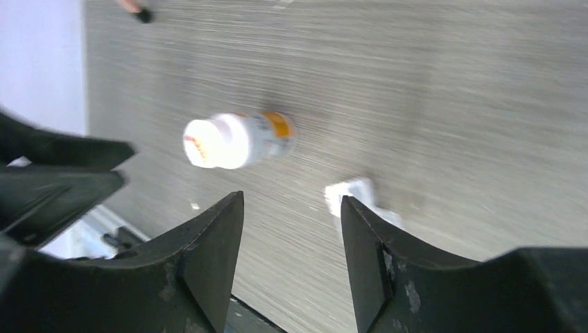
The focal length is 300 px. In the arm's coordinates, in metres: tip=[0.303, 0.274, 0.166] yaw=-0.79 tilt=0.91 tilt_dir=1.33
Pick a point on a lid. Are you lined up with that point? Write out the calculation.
Lid: at (202, 137)
Where the gripper would land if lowered straight down: (384, 167)
Offset right in the picture ≈ -0.114 m
Offset up in the picture ≈ 0.028 m
Picture right, in the arm's axes = (cos(yaw), sin(yaw)) = (cos(-0.79), sin(-0.79)) = (0.704, -0.710)
Picture up, in the arm's axes = (-sin(yaw), cos(yaw)) = (0.710, 0.704)
Move = offset right · picture right + offset up · picture up = -0.114 · (0.704, -0.710) + 0.028 · (0.710, 0.704) = (-0.060, 0.101) m
Goal = tip + move = (0.303, 0.274) + (-0.060, 0.101) = (0.243, 0.375) m
Distance to move = √((-0.060)² + 0.101²) = 0.117 m
Lined up (within 0.02 m)? 0.117 ≥ 0.02, so no
